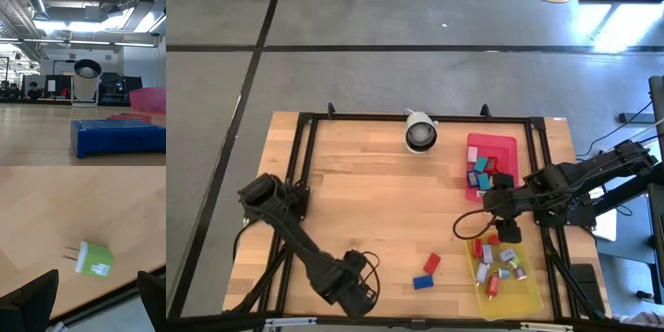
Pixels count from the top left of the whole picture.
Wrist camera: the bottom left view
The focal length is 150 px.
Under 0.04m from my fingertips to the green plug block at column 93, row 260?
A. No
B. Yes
A
